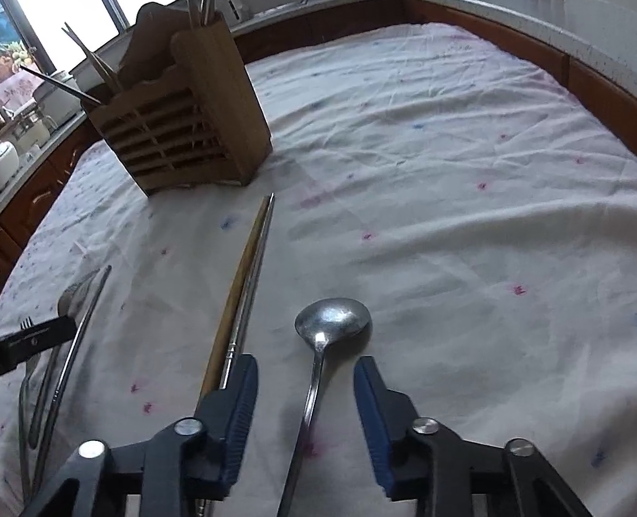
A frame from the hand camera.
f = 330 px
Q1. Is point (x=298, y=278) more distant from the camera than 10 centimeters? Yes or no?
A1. Yes.

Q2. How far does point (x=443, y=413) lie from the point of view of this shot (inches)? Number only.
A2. 4.5

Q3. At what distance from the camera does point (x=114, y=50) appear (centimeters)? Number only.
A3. 147.2

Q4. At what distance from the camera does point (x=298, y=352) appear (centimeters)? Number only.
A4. 15.4

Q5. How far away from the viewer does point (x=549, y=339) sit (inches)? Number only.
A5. 4.7

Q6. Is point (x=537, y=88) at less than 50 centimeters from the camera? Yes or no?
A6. Yes.

